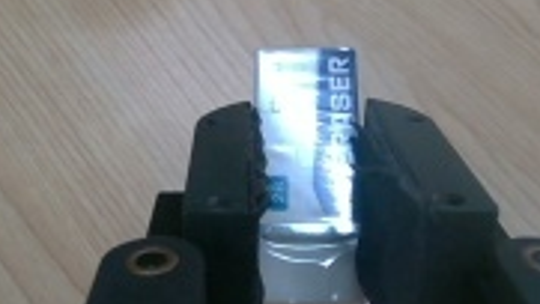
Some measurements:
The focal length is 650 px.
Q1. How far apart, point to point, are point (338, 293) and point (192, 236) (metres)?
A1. 0.028 m.

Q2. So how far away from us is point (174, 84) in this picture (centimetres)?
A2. 18.5 cm.

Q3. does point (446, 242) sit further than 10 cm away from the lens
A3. Nope.

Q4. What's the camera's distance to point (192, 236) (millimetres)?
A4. 77 mm.

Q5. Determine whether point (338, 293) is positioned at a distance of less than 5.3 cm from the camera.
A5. Nope.

